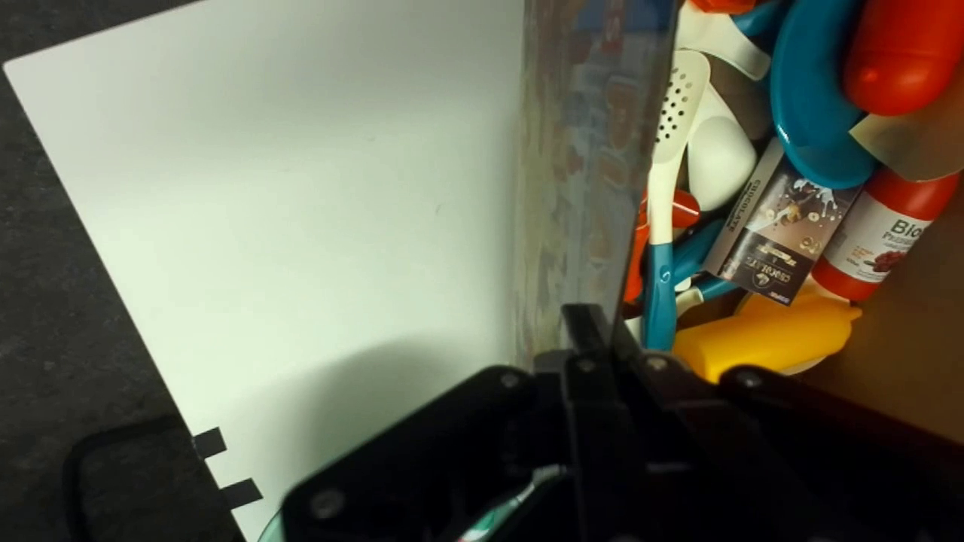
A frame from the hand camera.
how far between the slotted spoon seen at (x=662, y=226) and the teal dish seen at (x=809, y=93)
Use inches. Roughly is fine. About 3 inches.
